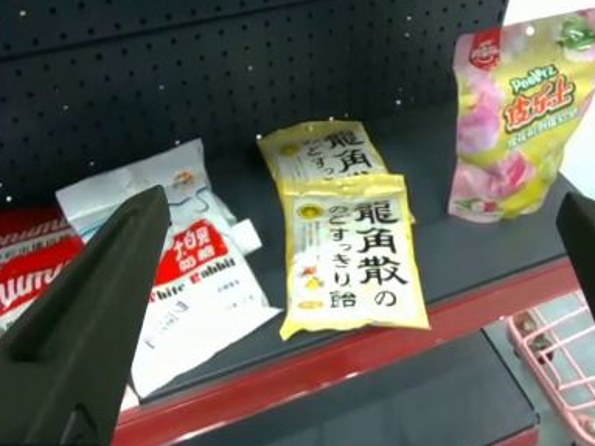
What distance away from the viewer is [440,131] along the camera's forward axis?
64.2cm

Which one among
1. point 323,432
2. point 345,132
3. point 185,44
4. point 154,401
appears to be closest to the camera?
point 154,401

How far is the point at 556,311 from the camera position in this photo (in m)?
1.03

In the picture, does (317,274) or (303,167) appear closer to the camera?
(317,274)

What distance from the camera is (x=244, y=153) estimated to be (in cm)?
62.8

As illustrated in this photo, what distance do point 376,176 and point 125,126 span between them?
0.911ft

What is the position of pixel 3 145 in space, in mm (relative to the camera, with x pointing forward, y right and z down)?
(534, -296, -78)

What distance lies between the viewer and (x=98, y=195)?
19.77 inches

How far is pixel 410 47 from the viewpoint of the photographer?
615mm

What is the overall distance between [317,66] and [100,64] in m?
0.23

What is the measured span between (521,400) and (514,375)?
0.06 m

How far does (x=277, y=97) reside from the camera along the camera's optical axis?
603 millimetres

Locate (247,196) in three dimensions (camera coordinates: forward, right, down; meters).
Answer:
(0.577, -0.055, -0.029)

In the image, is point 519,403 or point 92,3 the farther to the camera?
point 519,403

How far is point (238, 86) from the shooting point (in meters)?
0.58

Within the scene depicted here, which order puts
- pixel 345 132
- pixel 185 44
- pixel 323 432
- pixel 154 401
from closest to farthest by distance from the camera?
1. pixel 154 401
2. pixel 185 44
3. pixel 345 132
4. pixel 323 432

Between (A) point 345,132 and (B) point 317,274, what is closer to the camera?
(B) point 317,274

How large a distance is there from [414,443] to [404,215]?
425mm

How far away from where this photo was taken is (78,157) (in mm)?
571

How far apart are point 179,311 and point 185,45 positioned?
269 mm

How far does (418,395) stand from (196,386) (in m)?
0.49

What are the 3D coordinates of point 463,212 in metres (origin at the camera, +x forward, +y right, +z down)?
(0.540, 0.179, -0.011)

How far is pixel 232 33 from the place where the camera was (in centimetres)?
53.4
